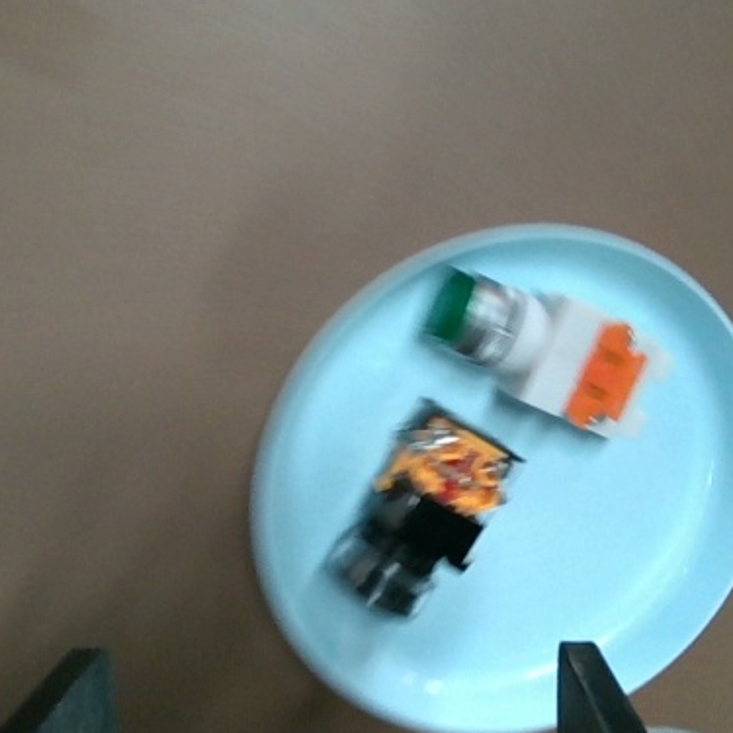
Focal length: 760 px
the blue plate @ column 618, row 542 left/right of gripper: right
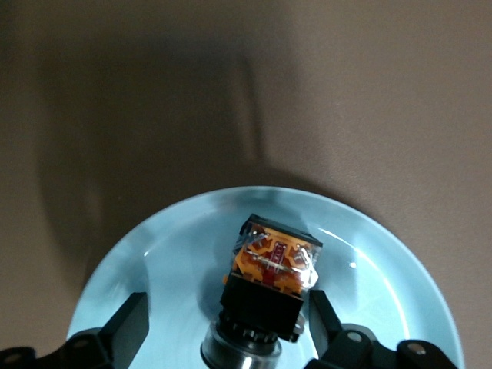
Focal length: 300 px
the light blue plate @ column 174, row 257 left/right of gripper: left
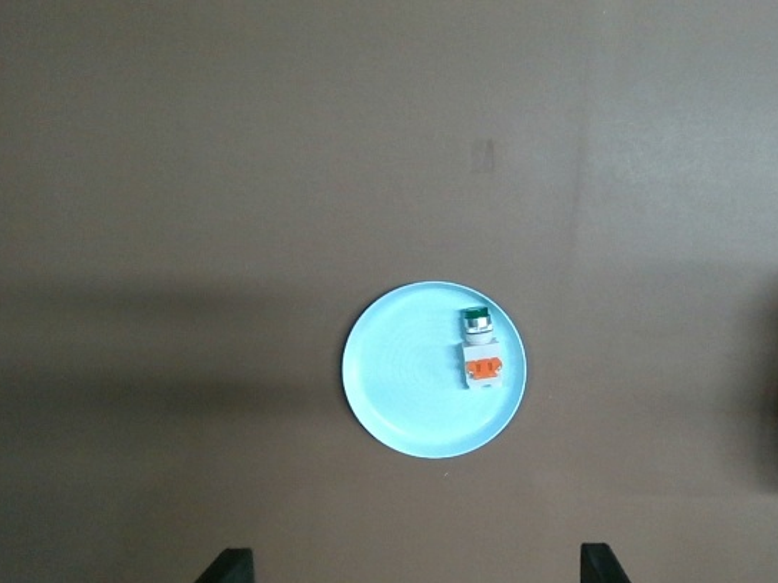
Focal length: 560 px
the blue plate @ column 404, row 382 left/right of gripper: left
